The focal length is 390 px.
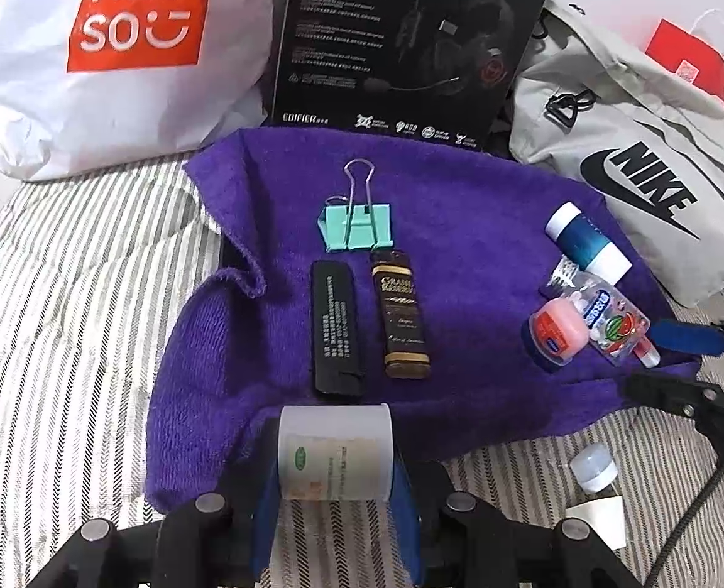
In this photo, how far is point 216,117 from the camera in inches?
10.01

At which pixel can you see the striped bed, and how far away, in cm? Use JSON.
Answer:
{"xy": [57, 335], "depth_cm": 15.8}

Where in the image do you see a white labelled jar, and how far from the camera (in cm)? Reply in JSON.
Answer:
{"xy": [335, 452], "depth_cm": 9.7}

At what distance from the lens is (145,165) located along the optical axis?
25.7 cm

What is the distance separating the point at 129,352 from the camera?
0.539 ft

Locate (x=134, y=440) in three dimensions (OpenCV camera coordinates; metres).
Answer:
(-0.100, 0.063, 0.139)

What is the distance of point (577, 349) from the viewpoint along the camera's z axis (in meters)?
0.191

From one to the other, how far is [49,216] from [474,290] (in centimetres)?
29.8

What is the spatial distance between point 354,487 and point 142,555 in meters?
0.059

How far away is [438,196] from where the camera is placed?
290mm

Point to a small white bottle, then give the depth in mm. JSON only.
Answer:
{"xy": [594, 467], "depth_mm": 160}

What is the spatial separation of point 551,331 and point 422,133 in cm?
23.0

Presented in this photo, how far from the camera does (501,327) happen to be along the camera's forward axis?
221 millimetres

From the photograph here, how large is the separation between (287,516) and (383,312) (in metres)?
0.109

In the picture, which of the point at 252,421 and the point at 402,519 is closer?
the point at 402,519

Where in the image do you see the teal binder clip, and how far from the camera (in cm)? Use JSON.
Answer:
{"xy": [357, 222], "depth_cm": 22.8}

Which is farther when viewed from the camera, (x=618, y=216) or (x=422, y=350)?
(x=618, y=216)

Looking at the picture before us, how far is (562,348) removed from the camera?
0.640 ft

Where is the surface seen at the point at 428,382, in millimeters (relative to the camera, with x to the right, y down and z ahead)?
(33, 43, 186)

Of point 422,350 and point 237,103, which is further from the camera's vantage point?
point 237,103

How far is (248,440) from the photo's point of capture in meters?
0.119
